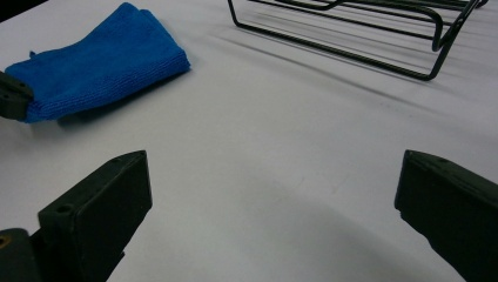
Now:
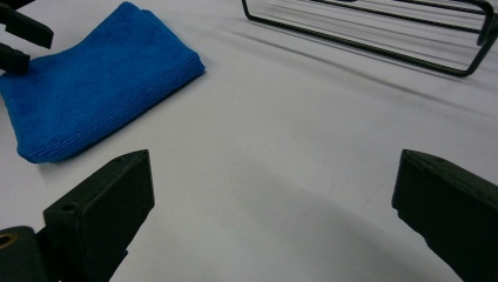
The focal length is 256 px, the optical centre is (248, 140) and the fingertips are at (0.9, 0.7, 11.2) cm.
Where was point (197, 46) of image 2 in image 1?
[187, 48]
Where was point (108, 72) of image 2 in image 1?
[104, 65]
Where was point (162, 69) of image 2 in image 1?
[150, 61]
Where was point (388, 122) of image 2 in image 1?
[358, 122]
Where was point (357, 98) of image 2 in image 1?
[331, 99]
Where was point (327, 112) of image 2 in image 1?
[303, 111]
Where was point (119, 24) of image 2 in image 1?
[118, 23]
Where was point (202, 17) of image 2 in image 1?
[194, 22]
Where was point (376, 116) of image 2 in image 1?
[348, 116]
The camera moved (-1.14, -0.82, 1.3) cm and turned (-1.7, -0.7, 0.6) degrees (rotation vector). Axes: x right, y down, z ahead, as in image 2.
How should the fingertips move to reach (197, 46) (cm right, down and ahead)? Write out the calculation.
In image 1: (187, 48)
Lens distortion: small
Without the rotation = (187, 48) rotated by (1.7, 0.7, -0.6) degrees = (189, 40)
Disparity in x = 189 - 197 = -8 px, too small to triangulate
Depth by eye ≈ 25.7 cm
Right of the camera = (x - centre x) * depth / focal length = (197 - 248) * 25.7 / 256 = -5.1 cm
Down from the camera = (y - centre y) * depth / focal length = (46 - 140) * 25.7 / 256 = -9.4 cm
From the fingertips = (right, down, depth) - fingertips = (-5.1, -9.4, 25.7) - (0.9, 0.7, 11.2) = (-6.0, -10.1, 14.5) cm
Between the fingers? no
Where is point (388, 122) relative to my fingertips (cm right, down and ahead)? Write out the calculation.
In image 1: (358, 122)
Lens distortion: small
Without the rotation = (358, 122) rotated by (1.7, 0.7, -0.6) degrees = (362, 113)
Disparity in x = 362 - 388 = -26 px
Pixels from centre = 362 - 248 = 114 px
Depth = (focal length * move right - pixels from centre * move ahead) / disparity = (256 * (-1.14) - 114 * 1.3) / (-26) = (-291.84 - 148.2) / (-26) = -440.04 / (-26) = 16.9 cm
Right of the camera = (x - centre x) * depth / focal length = (388 - 248) * 16.9 / 256 = 9.2 cm
Down from the camera = (y - centre y) * depth / focal length = (122 - 140) * 16.9 / 256 = -1.2 cm
From the fingertips = (right, down, depth) - fingertips = (9.2, -1.2, 16.9) - (0.9, 0.7, 11.2) = (8.3, -1.9, 5.7) cm
Between the fingers? no
